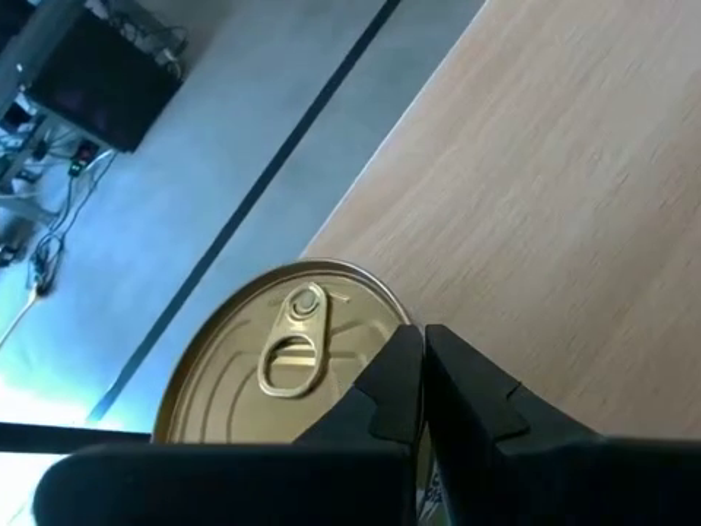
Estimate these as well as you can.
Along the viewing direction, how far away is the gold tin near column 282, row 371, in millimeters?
About 130 millimeters from the camera.
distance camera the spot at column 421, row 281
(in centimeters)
15.0 centimeters, roughly.
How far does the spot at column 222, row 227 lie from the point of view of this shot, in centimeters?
Roughly 178.4 centimeters.
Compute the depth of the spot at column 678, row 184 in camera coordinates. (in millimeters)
The depth is 117 millimeters.
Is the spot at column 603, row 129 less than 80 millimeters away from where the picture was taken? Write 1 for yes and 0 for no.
0
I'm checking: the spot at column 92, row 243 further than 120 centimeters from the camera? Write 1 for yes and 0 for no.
1
